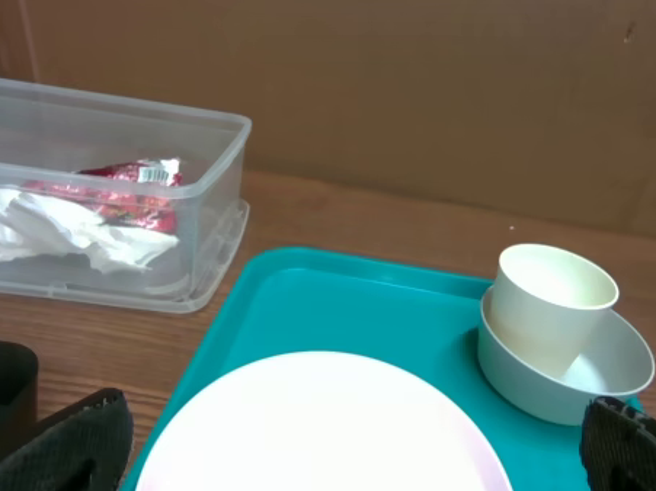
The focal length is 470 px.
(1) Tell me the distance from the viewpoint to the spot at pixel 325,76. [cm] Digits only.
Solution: 55.7
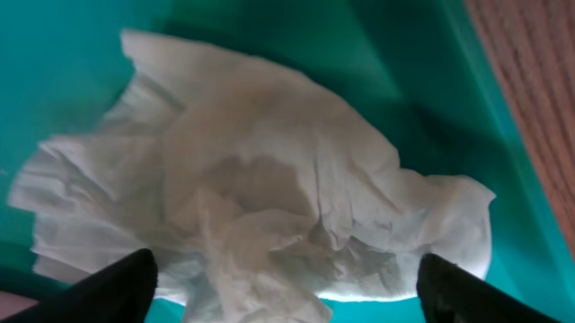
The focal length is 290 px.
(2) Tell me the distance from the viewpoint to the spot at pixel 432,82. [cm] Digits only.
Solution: 7.8
